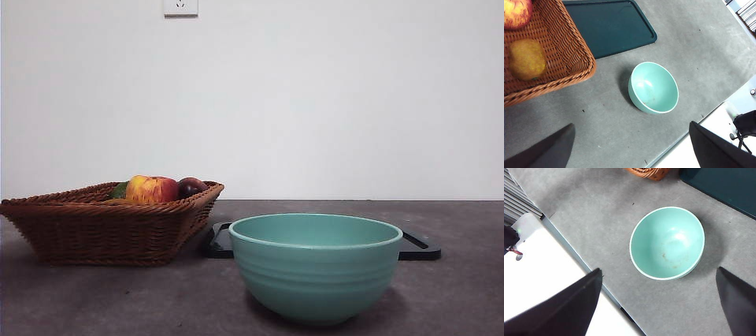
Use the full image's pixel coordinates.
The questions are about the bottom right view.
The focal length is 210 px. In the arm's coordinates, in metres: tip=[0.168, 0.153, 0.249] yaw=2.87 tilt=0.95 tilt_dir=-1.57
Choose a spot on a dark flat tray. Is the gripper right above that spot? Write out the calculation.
Dark flat tray: at (749, 172)
Spot straight below the gripper: (713, 319)
Error right in the picture ≈ 0.096 m
Error up in the picture ≈ 0.241 m
Picture right, in the arm's axes = (cos(yaw), sin(yaw)) = (cos(2.87), sin(2.87)) = (-0.963, 0.268)
Picture up, in the arm's axes = (-sin(yaw), cos(yaw)) = (-0.268, -0.963)
Move = error right · picture right + error up · picture up = 0.096 · (-0.963, 0.268) + 0.241 · (-0.268, -0.963) = (-0.157, -0.206) m
Goal = tip + move = (0.168, 0.153) + (-0.157, -0.206) = (0.011, -0.053) m
Distance to move = √((-0.157)² + (-0.206)²) = 0.259 m
Lined up (within 0.02 m)? 0.259 ≥ 0.02, so no
